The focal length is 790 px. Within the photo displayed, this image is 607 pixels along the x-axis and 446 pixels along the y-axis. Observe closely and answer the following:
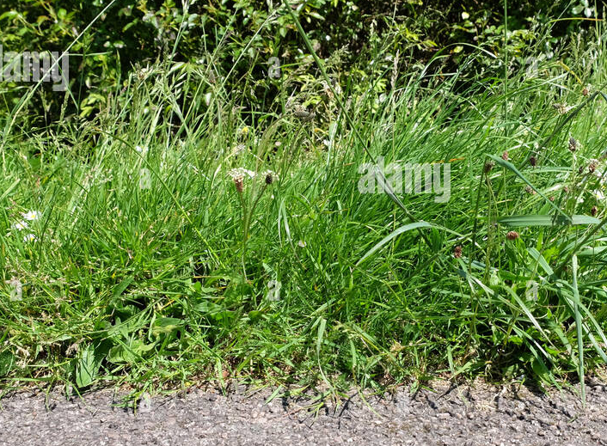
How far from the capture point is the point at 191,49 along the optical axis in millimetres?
4237

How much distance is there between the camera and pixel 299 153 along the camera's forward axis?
3.43 meters

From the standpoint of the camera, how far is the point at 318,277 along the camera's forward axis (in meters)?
2.68

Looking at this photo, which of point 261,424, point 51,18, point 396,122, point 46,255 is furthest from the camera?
point 51,18

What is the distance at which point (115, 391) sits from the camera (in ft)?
8.20

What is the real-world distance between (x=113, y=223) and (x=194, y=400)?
0.71m

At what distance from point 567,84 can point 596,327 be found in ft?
5.38

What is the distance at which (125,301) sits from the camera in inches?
106

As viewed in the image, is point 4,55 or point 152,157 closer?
point 152,157

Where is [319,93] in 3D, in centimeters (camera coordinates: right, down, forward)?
(9, -67, 408)

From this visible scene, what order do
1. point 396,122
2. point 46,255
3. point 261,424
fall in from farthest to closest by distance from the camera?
point 396,122 > point 46,255 > point 261,424

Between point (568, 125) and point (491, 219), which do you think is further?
point (568, 125)

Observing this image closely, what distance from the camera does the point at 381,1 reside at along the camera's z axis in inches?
174

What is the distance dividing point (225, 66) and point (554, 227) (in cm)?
232

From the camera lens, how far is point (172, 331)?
8.61 ft

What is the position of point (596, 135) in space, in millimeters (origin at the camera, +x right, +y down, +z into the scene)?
(1229, -370, 3204)

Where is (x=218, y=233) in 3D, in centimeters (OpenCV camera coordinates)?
(-29, 4, 283)

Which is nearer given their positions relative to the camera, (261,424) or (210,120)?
(261,424)

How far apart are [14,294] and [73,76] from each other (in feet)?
7.79

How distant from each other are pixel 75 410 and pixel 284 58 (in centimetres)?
245

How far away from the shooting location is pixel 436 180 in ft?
9.29

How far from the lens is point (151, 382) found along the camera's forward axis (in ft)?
8.28

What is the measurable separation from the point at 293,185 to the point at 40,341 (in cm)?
102
